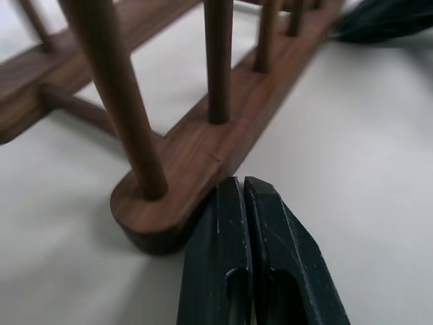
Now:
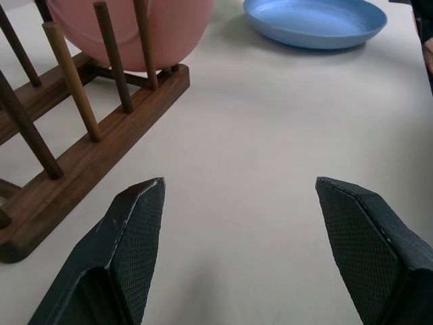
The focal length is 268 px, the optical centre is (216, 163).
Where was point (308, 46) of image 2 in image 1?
out of view
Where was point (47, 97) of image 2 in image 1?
out of view
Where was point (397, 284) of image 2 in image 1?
on the gripper
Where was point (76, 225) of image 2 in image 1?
hidden
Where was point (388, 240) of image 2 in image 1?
on the gripper
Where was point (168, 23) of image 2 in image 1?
out of view
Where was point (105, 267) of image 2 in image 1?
on the gripper
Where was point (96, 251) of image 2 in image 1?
on the gripper
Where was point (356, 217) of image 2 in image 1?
on the gripper
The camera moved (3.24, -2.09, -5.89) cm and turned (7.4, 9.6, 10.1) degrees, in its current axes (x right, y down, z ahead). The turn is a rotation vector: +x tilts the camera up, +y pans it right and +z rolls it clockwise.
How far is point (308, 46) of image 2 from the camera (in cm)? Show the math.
In image 1: out of view, so can't triangulate
Estimated depth ≈ 31.9 cm
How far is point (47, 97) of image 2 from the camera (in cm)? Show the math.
In image 1: out of view, so can't triangulate
Estimated depth ≈ 23.7 cm
